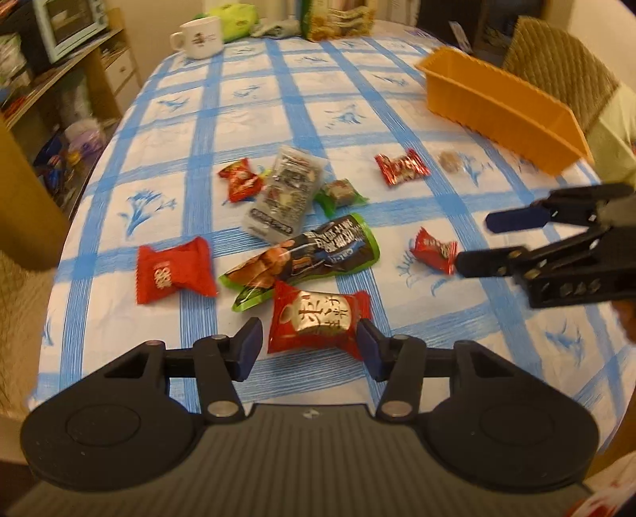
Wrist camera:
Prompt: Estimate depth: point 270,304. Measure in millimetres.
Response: 204 mm, roughly.

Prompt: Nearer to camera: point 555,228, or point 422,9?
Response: It's point 555,228.

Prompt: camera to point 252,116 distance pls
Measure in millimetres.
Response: Its depth is about 342 mm.

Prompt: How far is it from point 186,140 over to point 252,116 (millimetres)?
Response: Around 88 mm.

